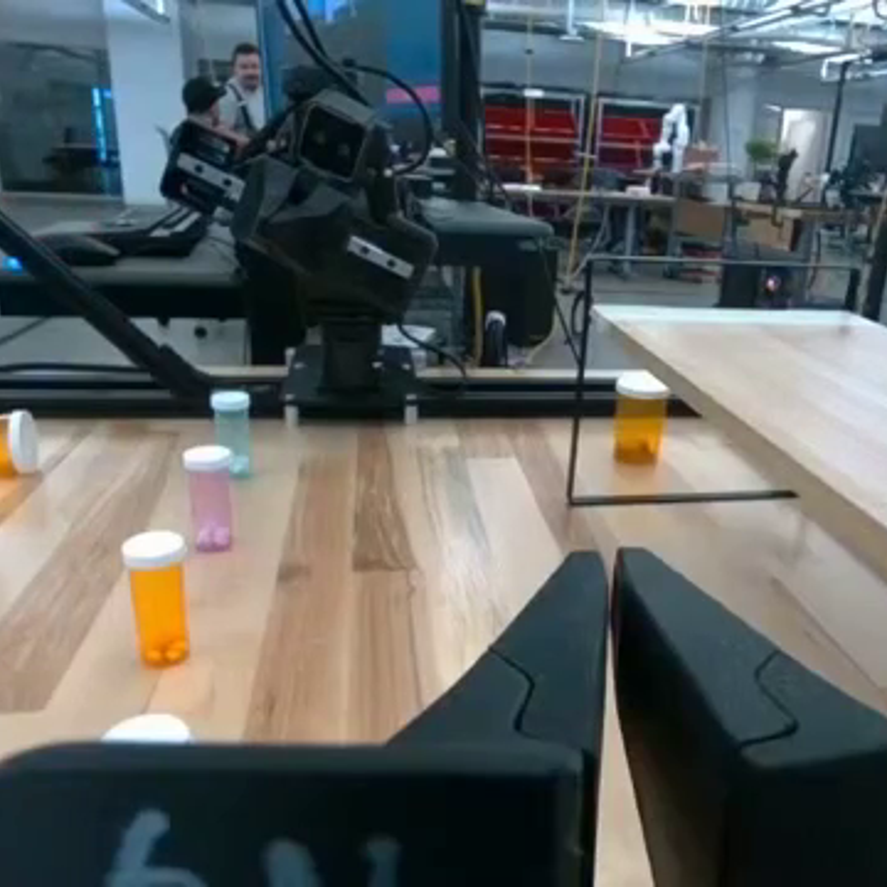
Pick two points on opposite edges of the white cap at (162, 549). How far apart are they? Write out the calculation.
Real size ≈ 2.8 cm
Endpoints: (121, 549), (186, 549)
Size in the image = 186 - 121 = 65 px
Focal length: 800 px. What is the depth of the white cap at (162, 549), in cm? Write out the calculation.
Distance = focal length × real size / size in the image = 800 × 2.8 / 65 = 34.5 cm
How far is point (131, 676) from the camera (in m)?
0.376
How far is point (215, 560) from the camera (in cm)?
48.2
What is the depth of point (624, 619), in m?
0.089
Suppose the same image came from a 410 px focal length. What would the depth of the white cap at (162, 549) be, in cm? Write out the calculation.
Distance = focal length × real size / size in the image = 410 × 2.8 / 65 = 17.7 cm
